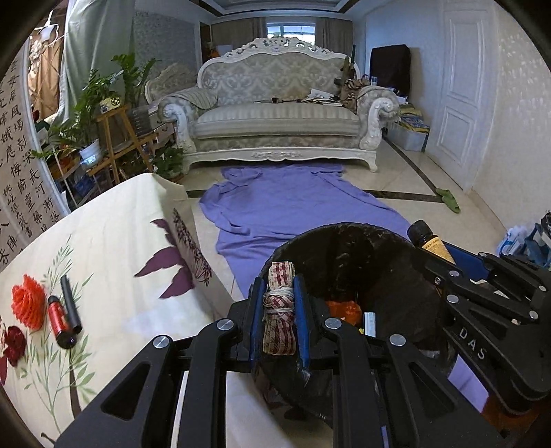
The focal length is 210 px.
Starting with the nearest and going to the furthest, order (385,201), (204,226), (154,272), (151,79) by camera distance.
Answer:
1. (154,272)
2. (204,226)
3. (385,201)
4. (151,79)

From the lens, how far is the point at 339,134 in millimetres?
1386

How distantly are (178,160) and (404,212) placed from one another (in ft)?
5.339

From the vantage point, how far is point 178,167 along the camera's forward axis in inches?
55.70

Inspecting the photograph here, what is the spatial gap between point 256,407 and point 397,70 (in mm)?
3455

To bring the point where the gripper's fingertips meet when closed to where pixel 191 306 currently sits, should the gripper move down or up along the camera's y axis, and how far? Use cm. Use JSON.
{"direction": "down", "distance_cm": 2.3}

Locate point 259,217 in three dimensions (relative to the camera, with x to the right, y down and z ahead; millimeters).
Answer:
(-104, -77, 1175)

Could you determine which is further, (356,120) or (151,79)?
(151,79)

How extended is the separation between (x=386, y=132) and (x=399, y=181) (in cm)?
130.9

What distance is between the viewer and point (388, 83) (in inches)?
90.38

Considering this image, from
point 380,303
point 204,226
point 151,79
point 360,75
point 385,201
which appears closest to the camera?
point 380,303

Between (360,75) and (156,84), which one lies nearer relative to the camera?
(360,75)

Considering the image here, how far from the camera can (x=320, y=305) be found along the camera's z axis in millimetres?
91

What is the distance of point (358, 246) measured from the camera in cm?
31.9

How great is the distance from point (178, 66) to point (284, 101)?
2.863 metres

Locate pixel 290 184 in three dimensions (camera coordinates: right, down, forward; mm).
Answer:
(83, -317, 1405)

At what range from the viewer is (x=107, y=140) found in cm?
84.9

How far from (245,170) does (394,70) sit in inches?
106.67

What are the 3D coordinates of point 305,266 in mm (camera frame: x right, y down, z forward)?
(41, 53, 318)

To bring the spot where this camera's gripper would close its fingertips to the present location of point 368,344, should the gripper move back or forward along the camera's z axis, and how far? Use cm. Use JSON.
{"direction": "back", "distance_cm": 6.2}

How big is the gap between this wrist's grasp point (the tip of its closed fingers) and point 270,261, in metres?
0.133

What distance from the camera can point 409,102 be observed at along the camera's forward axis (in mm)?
2104

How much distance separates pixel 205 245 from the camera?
1052mm

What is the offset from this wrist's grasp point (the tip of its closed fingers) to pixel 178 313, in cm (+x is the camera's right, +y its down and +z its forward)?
(-7.7, 2.8, 1.1)

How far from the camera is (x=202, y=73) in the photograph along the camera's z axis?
166.0cm

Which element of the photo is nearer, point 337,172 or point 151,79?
point 337,172

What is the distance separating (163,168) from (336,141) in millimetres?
1293
